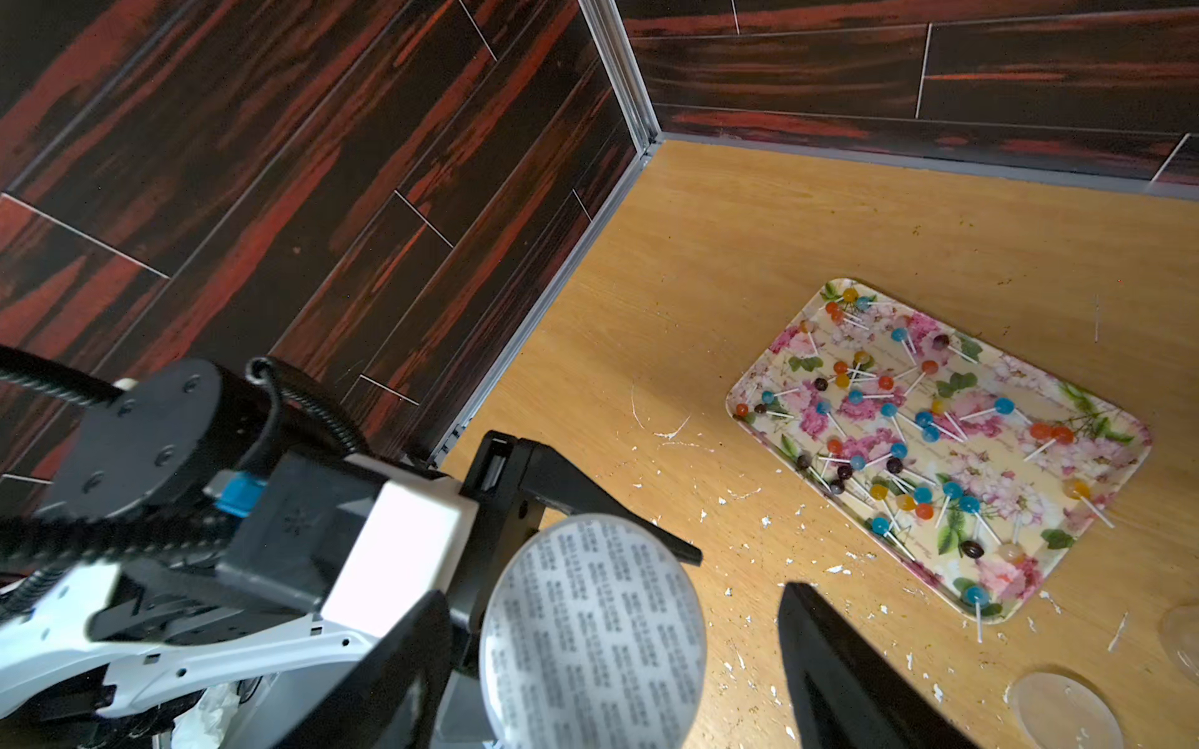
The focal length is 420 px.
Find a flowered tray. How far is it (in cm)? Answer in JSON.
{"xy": [1034, 521], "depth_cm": 35.8}
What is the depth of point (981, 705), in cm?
32.9
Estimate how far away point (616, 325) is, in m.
0.650
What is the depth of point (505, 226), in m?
0.713
